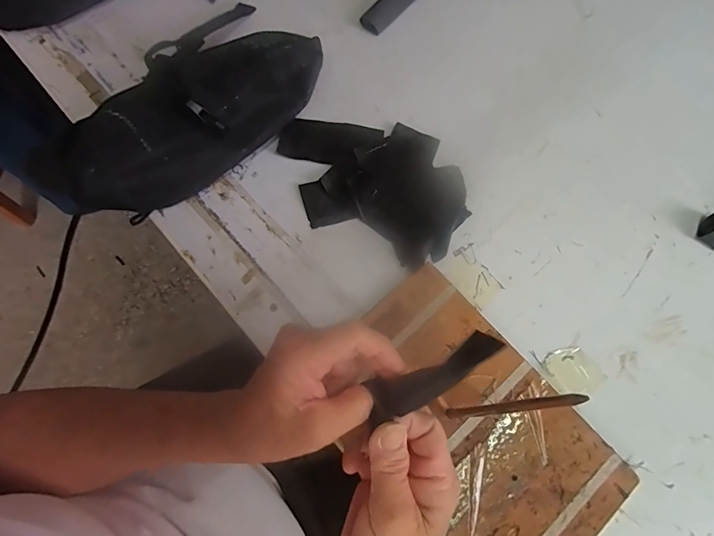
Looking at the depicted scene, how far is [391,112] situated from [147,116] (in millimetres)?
260

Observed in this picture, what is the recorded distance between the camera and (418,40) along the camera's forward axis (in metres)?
0.523

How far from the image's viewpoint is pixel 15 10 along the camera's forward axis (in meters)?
0.621

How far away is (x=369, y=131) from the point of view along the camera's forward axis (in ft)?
1.570

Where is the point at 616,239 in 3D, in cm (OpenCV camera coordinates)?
(28.8, -3.1, 44.0)

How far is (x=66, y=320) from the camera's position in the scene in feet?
3.917

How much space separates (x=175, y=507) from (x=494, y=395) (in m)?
0.275

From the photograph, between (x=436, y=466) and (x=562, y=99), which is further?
(x=562, y=99)

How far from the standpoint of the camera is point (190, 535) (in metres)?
0.298

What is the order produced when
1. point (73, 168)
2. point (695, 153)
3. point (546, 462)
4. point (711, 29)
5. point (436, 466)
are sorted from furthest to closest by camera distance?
point (711, 29) → point (695, 153) → point (73, 168) → point (546, 462) → point (436, 466)

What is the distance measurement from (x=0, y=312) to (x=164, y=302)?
0.446 m

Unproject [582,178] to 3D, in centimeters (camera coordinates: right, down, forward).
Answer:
(26.2, -10.4, 46.4)

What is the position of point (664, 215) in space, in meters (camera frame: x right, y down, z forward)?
(0.348, -0.060, 0.448)

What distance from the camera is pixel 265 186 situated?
46.4 cm

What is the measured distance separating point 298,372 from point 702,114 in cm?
57.7

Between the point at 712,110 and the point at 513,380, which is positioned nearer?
the point at 513,380

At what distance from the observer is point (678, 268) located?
428 millimetres

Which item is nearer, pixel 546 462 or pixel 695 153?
pixel 546 462

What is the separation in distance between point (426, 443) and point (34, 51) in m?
0.647

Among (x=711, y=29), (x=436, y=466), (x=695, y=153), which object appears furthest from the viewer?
(x=711, y=29)

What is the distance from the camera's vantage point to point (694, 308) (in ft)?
1.365

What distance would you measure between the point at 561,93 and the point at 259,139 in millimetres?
379

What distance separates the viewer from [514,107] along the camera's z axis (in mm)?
499
